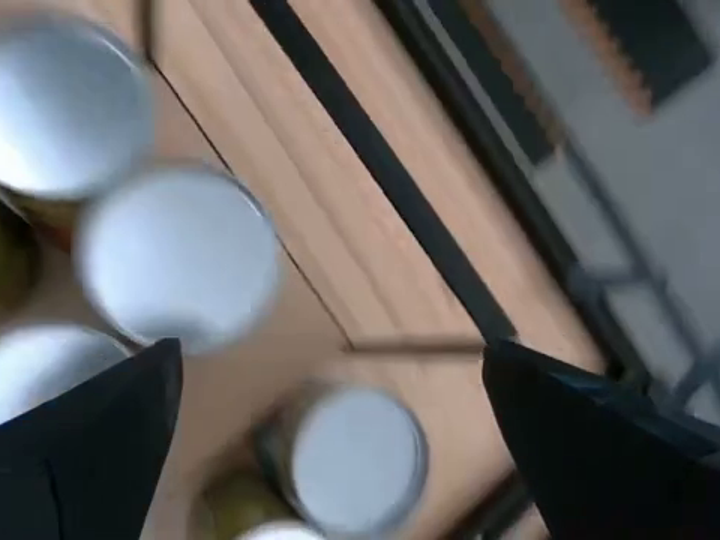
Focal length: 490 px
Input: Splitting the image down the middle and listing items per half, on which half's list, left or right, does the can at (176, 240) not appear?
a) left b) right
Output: b
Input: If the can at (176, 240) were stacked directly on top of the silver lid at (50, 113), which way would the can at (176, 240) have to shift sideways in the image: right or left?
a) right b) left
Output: b
